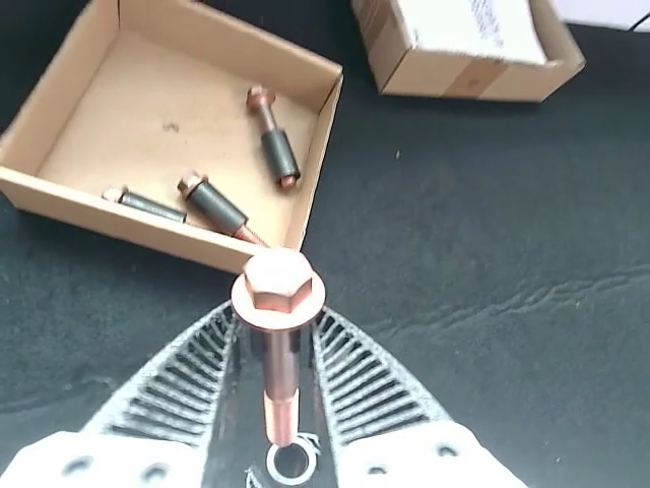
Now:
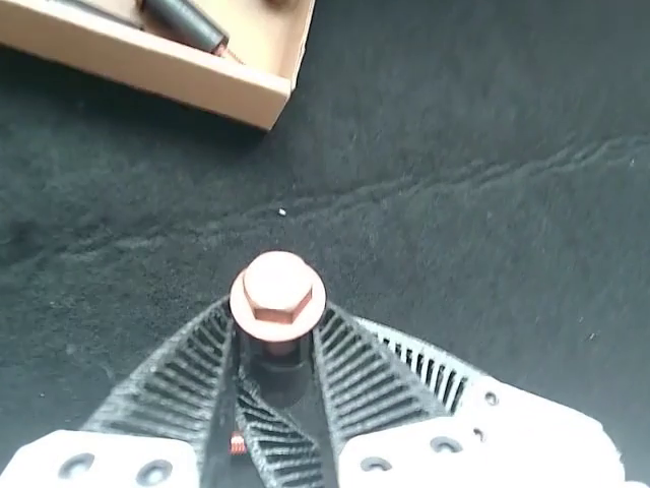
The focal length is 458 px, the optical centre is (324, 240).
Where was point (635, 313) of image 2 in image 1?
[593, 438]
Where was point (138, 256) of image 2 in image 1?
hidden
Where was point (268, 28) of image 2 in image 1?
[278, 208]
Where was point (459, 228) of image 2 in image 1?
[433, 362]
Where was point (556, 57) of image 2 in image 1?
[505, 220]
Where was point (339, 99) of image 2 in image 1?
[332, 258]
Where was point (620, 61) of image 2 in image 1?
[560, 220]
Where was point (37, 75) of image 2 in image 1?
[101, 247]
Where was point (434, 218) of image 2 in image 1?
[411, 354]
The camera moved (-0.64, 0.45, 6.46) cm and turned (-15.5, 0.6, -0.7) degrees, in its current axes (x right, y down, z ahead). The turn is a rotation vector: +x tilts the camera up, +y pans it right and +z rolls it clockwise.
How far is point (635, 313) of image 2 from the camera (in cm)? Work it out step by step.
Match in image 1: (593, 438)
Lens distortion: small
Corrected for the turn = (593, 438) rotated by (15.5, -0.6, 0.7) degrees = (566, 306)
Shift in x = 566 - 635 = -69 px
Pixels from centre = 566 - 324 = 242 px
Depth = (focal length * move right - pixels from centre * move ahead) / shift = (458 * (-0.64) - 242 * 6.46) / (-69) = (-293.12 - 1563.32) / (-69) = -1856.44 / (-69) = 26.9 cm
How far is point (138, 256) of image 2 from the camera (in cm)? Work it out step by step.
Match in image 1: hidden, so can't triangulate
Depth: about 21.7 cm
